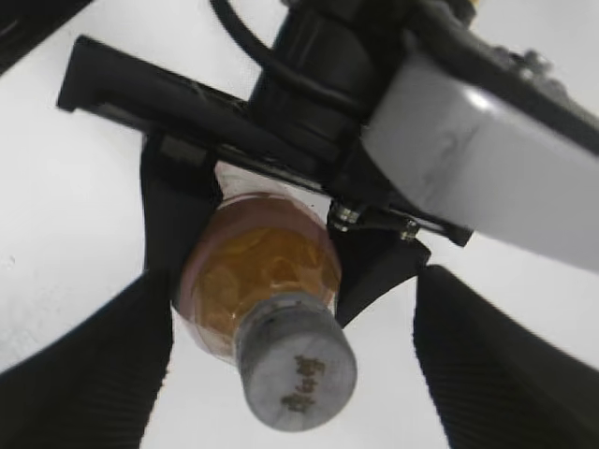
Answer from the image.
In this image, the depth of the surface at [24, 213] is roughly 28.8 centimeters.
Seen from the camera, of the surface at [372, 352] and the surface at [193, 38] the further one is the surface at [372, 352].
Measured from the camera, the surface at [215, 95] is 13.9 centimeters away.
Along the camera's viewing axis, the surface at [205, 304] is 14.3 centimeters out.
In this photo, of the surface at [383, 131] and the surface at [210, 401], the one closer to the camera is the surface at [383, 131].
